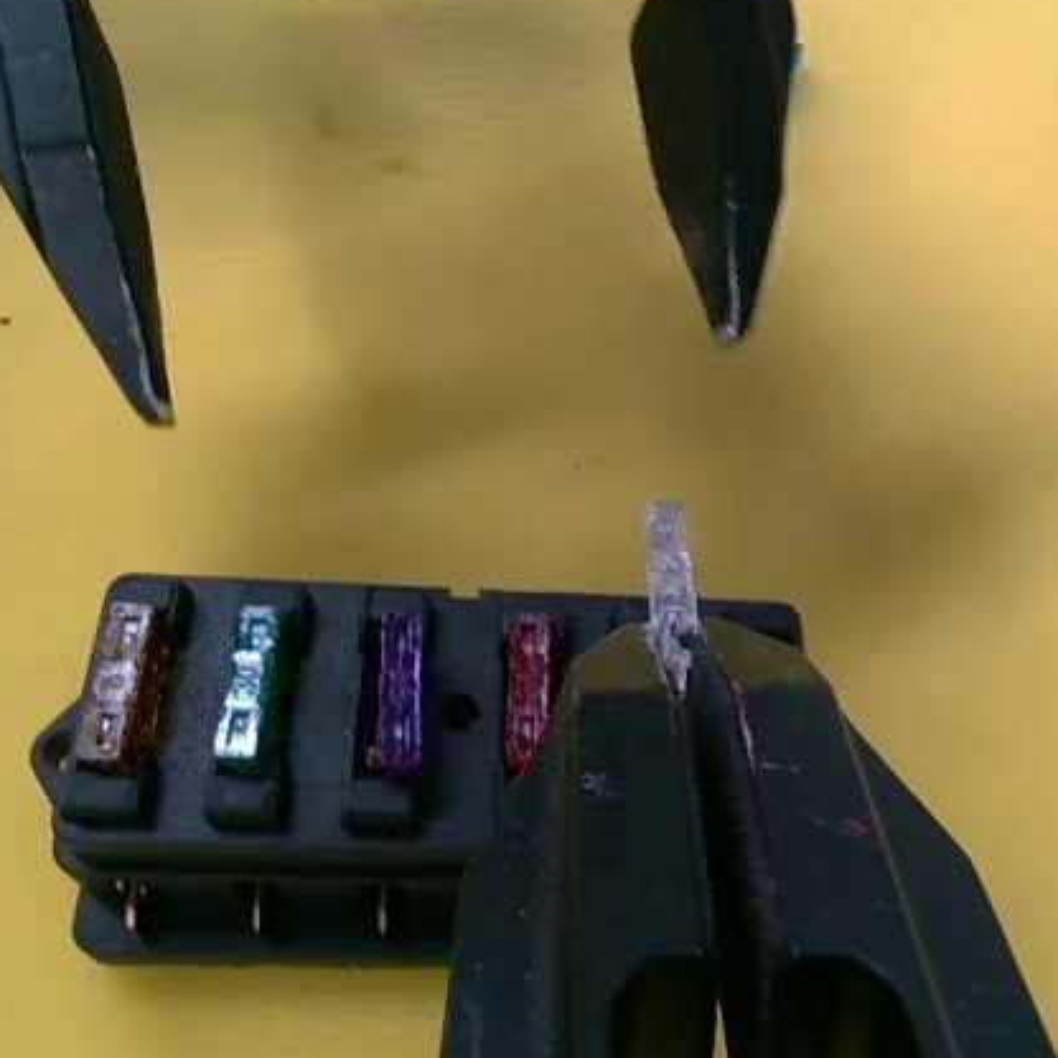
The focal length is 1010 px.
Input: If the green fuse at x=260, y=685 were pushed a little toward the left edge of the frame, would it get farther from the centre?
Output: yes
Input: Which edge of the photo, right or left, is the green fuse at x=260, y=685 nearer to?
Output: left
